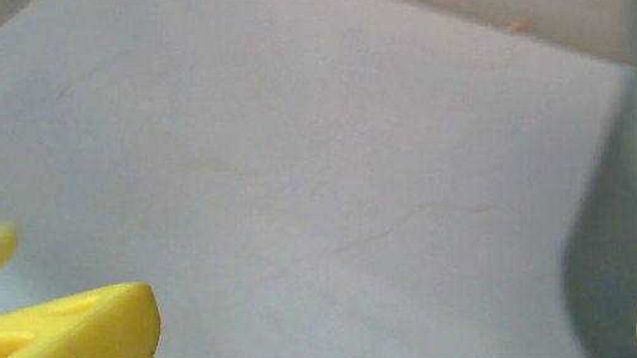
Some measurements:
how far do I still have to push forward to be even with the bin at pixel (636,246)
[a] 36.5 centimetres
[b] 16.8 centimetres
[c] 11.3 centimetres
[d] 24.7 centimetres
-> [c] 11.3 centimetres
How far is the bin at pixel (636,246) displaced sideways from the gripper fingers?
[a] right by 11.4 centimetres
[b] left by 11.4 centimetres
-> [a] right by 11.4 centimetres
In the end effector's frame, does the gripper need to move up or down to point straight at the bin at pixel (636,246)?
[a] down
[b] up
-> [a] down
